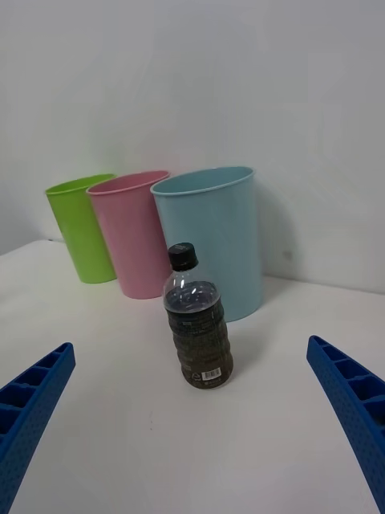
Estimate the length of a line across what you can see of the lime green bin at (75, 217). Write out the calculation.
True size ≈ 26.4 cm
Edge pixels: (79, 179), (99, 282)
Size in the image = sqrt((99 - 79)^2 + (282 - 179)^2) = 105 px
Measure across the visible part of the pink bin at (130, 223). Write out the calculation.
True size ≈ 25.9 cm
Edge pixels: (127, 175), (129, 297)
Size in the image = sqrt((129 - 127)^2 + (297 - 175)^2) = 122 px
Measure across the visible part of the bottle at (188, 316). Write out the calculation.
True size ≈ 6.3 cm
Edge pixels: (169, 322), (222, 308)
Size in the image = sqrt((222 - 169)^2 + (322 - 308)^2) = 55 px
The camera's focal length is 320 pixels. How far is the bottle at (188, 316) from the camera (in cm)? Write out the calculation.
Depth = focal length * true size / size in the image = 320 * 6.3 / 55 = 36.7 cm
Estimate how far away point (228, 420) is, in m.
0.354
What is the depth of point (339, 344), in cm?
42.7
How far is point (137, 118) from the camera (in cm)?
65.2
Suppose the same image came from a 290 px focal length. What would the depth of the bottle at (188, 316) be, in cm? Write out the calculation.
Depth = focal length * true size / size in the image = 290 * 6.3 / 55 = 33.2 cm
